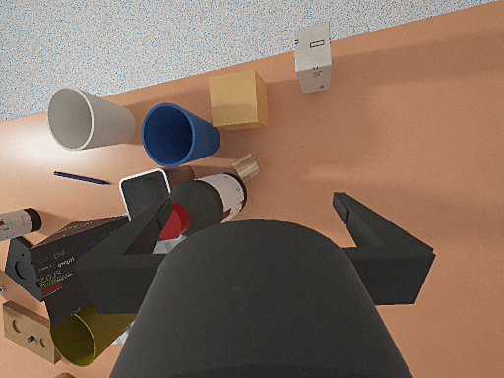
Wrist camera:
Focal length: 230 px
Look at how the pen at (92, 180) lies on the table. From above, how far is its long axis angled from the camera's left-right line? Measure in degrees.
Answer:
6°
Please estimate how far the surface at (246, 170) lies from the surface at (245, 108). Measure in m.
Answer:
0.073 metres
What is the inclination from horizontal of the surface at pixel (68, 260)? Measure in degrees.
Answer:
90°
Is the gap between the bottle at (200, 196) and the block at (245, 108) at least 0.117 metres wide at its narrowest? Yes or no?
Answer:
no
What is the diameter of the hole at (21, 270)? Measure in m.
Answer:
0.040 metres
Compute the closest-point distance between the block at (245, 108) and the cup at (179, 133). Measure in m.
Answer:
0.010 metres
